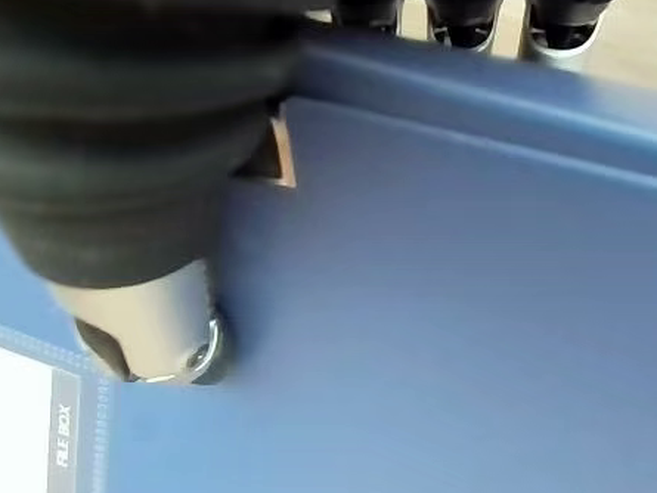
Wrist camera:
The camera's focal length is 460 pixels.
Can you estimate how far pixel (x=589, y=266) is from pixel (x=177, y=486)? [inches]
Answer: The distance is about 5.2 in.
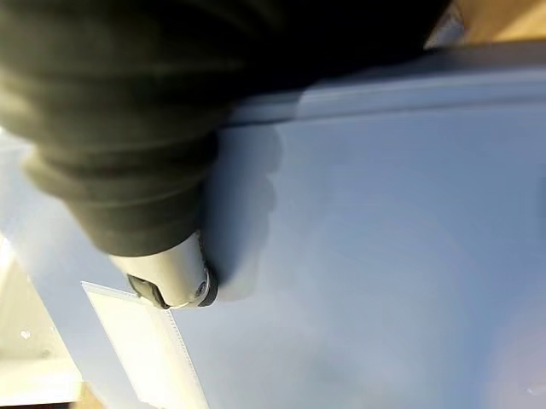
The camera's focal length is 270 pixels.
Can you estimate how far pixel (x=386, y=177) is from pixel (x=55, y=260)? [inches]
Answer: The distance is about 6.1 in.
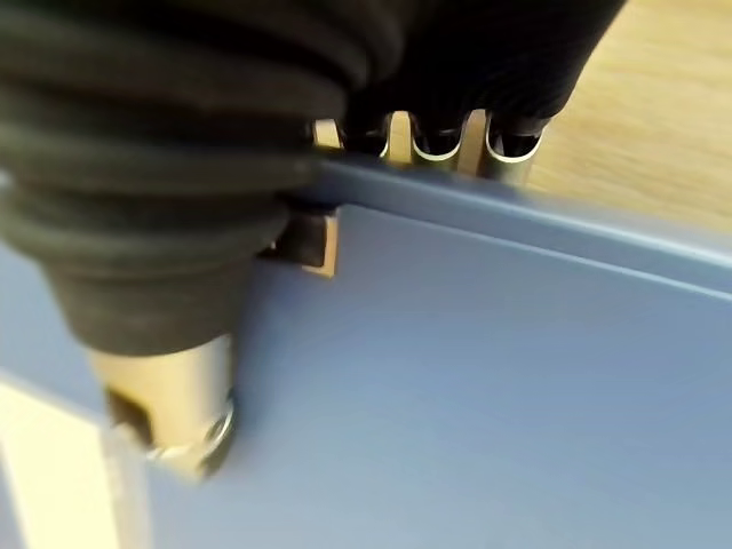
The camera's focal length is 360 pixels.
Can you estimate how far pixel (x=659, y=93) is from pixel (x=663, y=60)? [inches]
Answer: The distance is about 0.5 in.
